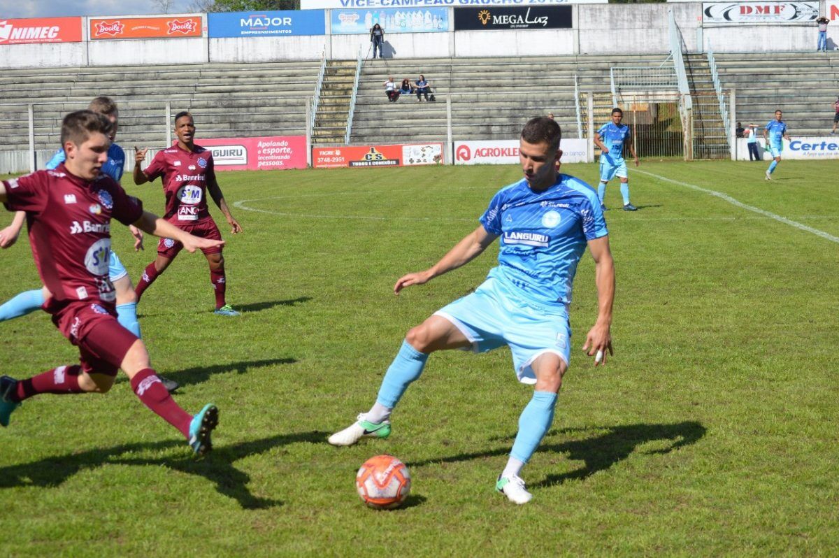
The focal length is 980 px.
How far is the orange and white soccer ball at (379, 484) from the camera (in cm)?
517.2
